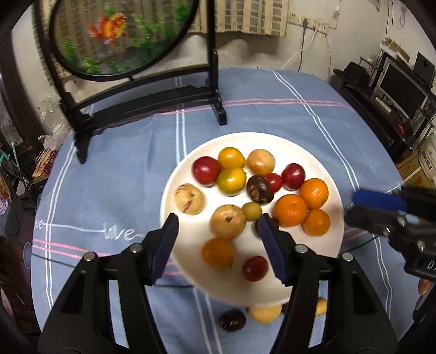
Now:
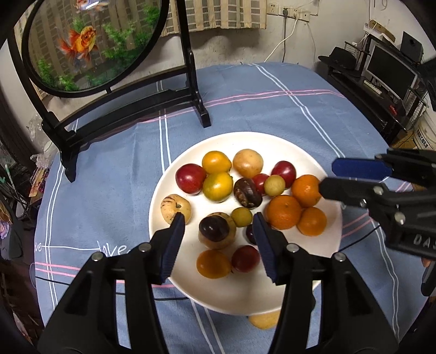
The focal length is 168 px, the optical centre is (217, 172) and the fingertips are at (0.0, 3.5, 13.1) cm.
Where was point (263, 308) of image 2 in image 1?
[264, 301]
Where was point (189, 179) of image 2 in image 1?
[205, 170]
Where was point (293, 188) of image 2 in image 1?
[301, 189]
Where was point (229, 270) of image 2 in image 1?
[234, 261]
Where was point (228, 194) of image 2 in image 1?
[241, 189]
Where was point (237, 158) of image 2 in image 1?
[251, 156]
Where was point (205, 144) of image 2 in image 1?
[221, 140]
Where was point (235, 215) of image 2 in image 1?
[246, 209]
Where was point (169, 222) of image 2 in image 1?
[182, 210]
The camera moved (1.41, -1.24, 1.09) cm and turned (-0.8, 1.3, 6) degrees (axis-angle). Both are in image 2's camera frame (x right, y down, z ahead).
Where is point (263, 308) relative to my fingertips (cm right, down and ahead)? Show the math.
Match in image 1: (264, 301)
Lens distortion: too large to triangulate
Estimated depth ≈ 12.9 cm
Right of the camera ≈ 4.8 cm
Down from the camera ≈ 14.5 cm
From the fingertips = (right, down, depth) - fingertips = (4.8, 14.5, 12.9) - (0.0, 3.5, 13.1) = (4.8, 11.0, -0.2) cm
Between the fingers? no
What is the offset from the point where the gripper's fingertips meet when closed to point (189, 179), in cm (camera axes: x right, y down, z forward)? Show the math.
Match in image 1: (205, 170)
Lens distortion: small
Corrected for the turn = (205, 170) rotated by (0.8, -1.3, -6) degrees = (201, 169)
Shift in x = 201 - 189 = 12 px
Pixels from centre = 201 - 217 = -16 px
Depth = (focal length × move right - pixels from centre × move ahead) / shift = (168 × 1.41 - (-16) × 1.09) / 12 = (236.88 - (-17.44)) / 12 = 254.32 / 12 = 21.2 cm
Right of the camera = (x - centre x) × depth / focal length = (189 - 217) × 21.2 / 168 = -3.5 cm
Down from the camera = (y - centre y) × depth / focal length = (179 - 172) × 21.2 / 168 = 0.9 cm
From the fingertips = (right, down, depth) - fingertips = (-3.5, 0.9, 21.2) - (0.0, 3.5, 13.1) = (-3.5, -2.6, 8.1) cm
Between the fingers? no
